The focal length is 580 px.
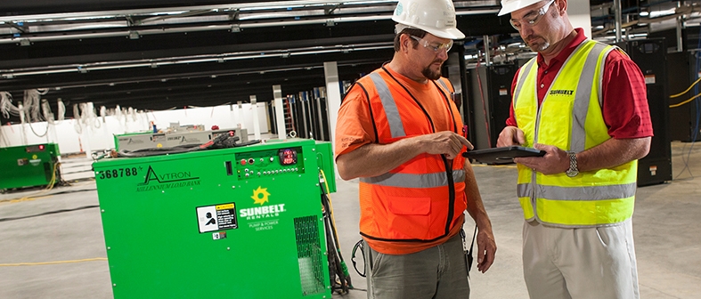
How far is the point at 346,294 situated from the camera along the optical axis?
4.68 m

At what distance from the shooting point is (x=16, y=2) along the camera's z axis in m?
5.76

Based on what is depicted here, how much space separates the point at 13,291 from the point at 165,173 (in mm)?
3143

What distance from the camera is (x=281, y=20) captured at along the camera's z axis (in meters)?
8.41

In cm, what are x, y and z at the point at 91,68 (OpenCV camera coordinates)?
(-490, -154, 1169)

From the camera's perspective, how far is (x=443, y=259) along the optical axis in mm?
2010

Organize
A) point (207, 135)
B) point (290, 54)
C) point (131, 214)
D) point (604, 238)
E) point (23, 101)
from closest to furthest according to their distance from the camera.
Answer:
point (604, 238) → point (131, 214) → point (207, 135) → point (290, 54) → point (23, 101)

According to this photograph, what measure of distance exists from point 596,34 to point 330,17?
6396 mm

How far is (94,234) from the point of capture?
29.0 ft

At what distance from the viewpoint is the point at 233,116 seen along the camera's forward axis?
34.7 metres

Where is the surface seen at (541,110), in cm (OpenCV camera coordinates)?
(70, -14, 209)

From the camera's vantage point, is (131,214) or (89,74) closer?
(131,214)

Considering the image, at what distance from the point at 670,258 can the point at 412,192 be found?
151 inches

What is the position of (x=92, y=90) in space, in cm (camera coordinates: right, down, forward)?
(-695, -159, 1664)

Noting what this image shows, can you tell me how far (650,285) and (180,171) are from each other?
3.47 m

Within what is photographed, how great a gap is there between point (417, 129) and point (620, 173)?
75cm

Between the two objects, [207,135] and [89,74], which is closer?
[207,135]

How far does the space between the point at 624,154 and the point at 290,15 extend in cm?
666

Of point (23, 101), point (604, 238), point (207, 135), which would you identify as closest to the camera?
point (604, 238)

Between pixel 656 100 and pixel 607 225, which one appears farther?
pixel 656 100

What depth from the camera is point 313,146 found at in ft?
13.6

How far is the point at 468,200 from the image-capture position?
2229 mm

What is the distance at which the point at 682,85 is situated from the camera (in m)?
13.8
